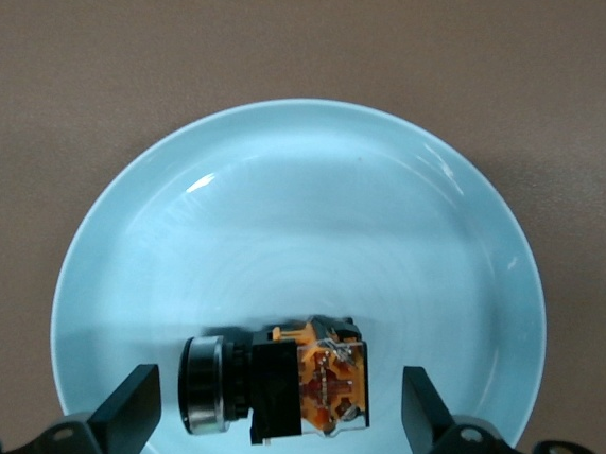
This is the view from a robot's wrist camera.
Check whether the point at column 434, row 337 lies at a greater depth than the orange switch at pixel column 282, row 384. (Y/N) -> Y
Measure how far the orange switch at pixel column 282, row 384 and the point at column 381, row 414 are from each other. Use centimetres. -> 5.3 centimetres
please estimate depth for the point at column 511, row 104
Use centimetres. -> 16.3 centimetres
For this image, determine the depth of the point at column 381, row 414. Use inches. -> 6.7 inches
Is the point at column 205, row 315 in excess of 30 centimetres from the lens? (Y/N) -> N
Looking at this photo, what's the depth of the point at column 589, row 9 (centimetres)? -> 16.0 centimetres
